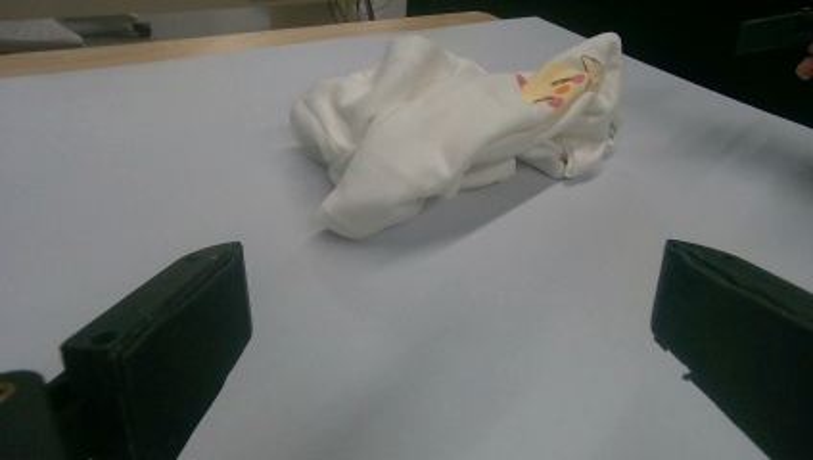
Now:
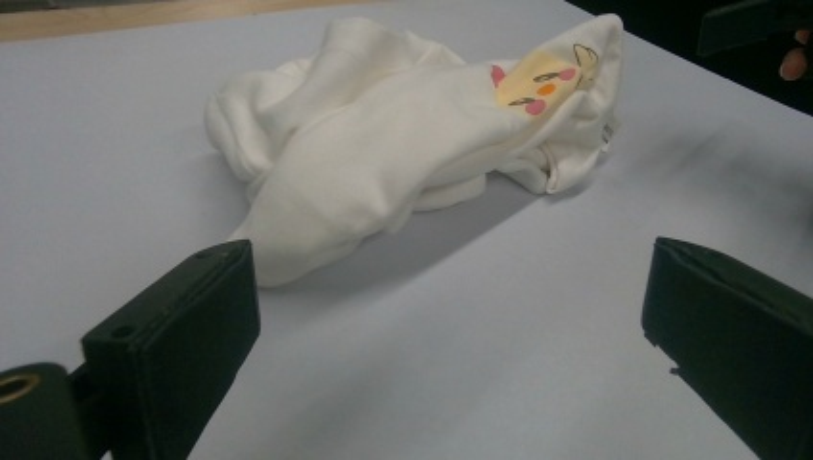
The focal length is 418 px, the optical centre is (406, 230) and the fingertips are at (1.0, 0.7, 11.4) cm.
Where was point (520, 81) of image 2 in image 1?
[540, 85]
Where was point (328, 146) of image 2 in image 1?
[402, 128]
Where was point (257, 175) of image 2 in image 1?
[343, 154]
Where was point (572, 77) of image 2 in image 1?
[582, 81]
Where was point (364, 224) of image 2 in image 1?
[434, 184]
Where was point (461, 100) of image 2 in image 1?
[498, 96]
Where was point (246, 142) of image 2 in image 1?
[332, 129]
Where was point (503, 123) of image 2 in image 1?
[532, 112]
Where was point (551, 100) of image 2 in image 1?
[567, 98]
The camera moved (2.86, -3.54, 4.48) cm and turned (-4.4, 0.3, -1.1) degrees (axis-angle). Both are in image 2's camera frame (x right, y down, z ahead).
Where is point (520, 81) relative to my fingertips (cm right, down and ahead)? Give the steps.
Same point in image 1: (540, 85)
Lens distortion: small
With the camera's turn undone = (540, 85) rotated by (4.4, -0.3, 1.1) degrees = (545, 51)
Parallax in y = 51 - 81 = -30 px
Pixels from centre = 51 - 230 = -179 px
Depth = (focal length * move down - pixels from centre * move ahead) / parallax = (418 * (-3.54) - (-179) * 4.48) / (-30) = (-1479.72 - (-801.92)) / (-30) = -677.8 / (-30) = 22.6 cm
Right of the camera = (x - centre x) * depth / focal length = (520 - 406) * 22.6 / 418 = 6.2 cm
Down from the camera = (y - centre y) * depth / focal length = (81 - 230) * 22.6 / 418 = -8.1 cm
From the fingertips = (right, down, depth) - fingertips = (6.2, -8.1, 22.6) - (1.0, 0.7, 11.4) = (5.2, -8.8, 11.2) cm
Is that point where the fingertips would close? no
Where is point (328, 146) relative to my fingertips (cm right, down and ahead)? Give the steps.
Same point in image 1: (402, 128)
Lens distortion: small
With the camera's turn undone = (402, 128) rotated by (4.4, -0.3, 1.1) degrees = (402, 93)
Parallax in x = 402 - 328 = 74 px
Pixels from centre = 402 - 406 = -4 px
Depth = (focal length * move right - pixels from centre * move ahead) / parallax = (418 * 2.86 - (-4) * 4.48) / 74 = (1195.48 - (-17.92)) / 74 = 1213.4 / 74 = 16.4 cm
Right of the camera = (x - centre x) * depth / focal length = (328 - 406) * 16.4 / 418 = -3.1 cm
Down from the camera = (y - centre y) * depth / focal length = (146 - 230) * 16.4 / 418 = -3.3 cm
From the fingertips = (right, down, depth) - fingertips = (-3.1, -3.3, 16.4) - (1.0, 0.7, 11.4) = (-4.1, -4.0, 5.0) cm
Is that point where the fingertips would close? no
